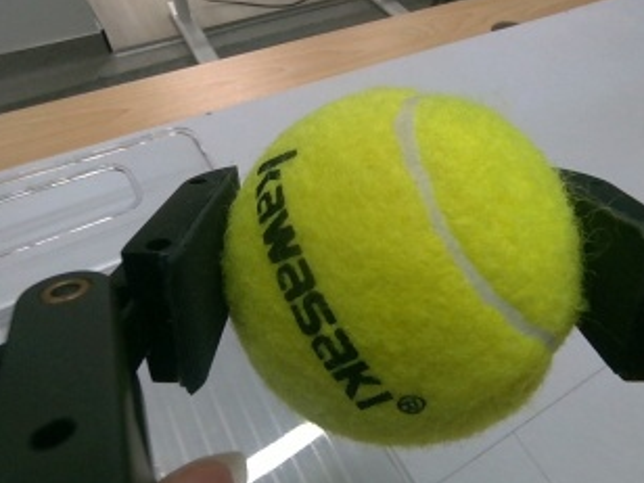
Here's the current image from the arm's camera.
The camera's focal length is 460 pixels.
(1) Pixel (277, 82) — depth? Tell me briefly.
Solution: Depth: 42.8 cm.
(2) ok so pixel (128, 300) and pixel (243, 116), which one is further away from the camera in this shot
Answer in a sentence.
Solution: The farther one is pixel (243, 116).
(3) Tell me the distance between pixel (473, 214) and pixel (398, 243). Answer in a sentence.
Solution: It comes to 1.3 cm.
(4) Estimate the distance from the camera to pixel (38, 270). Tell me briefly.
Solution: Depth: 27.3 cm.
(5) what is distance of pixel (473, 214) to the camera
Tell me briefly.
Solution: 7.1 cm or so.
(6) Tell me the distance between pixel (243, 116) and pixel (38, 270). Tell me briefly.
Solution: Estimated: 17.7 cm.
